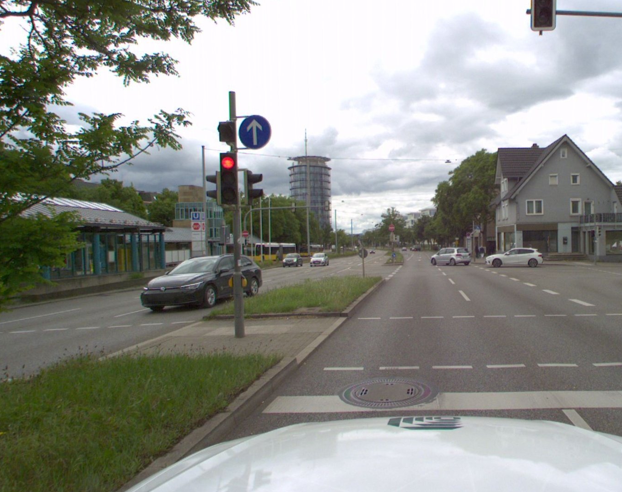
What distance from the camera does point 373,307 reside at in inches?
454

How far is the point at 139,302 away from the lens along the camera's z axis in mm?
17580

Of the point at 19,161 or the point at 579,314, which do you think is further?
the point at 579,314

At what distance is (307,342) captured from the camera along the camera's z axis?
7.40 meters

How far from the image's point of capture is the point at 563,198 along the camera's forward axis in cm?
3882

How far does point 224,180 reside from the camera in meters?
8.10

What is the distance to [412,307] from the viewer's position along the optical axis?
11.4 meters

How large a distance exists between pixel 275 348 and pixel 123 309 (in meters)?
9.41

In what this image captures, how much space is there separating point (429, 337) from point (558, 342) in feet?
6.91

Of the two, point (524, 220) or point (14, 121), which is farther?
point (524, 220)

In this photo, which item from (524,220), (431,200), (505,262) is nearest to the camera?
(505,262)

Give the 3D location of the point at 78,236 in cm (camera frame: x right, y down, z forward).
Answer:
(-180, -8, 422)

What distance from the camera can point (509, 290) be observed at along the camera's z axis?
14327mm

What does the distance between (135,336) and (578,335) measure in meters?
8.16

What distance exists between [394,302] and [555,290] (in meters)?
6.12

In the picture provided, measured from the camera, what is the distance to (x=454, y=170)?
2406 inches

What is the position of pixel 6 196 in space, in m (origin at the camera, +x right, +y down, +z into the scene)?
(-2.22, -0.37, 4.07)

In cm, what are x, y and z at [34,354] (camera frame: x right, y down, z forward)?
(-430, 175, 861)

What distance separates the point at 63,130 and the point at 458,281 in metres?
16.8

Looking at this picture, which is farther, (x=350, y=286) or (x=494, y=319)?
(x=350, y=286)

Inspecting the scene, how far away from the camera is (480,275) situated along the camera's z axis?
75.6 ft

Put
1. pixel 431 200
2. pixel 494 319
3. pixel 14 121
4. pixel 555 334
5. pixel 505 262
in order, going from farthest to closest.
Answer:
pixel 431 200, pixel 505 262, pixel 494 319, pixel 555 334, pixel 14 121

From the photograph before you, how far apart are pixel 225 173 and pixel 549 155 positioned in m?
39.4
